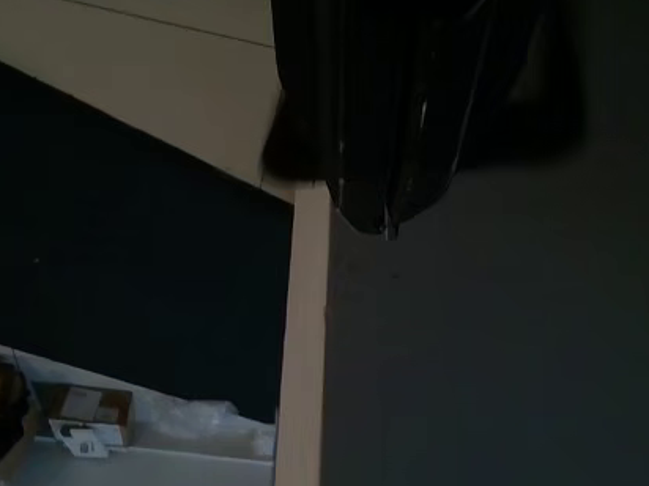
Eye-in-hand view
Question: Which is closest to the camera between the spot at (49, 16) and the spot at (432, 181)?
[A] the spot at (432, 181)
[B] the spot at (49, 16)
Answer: A

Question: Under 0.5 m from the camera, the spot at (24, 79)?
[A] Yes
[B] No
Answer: B

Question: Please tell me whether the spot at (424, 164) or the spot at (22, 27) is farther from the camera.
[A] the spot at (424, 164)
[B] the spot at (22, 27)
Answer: B

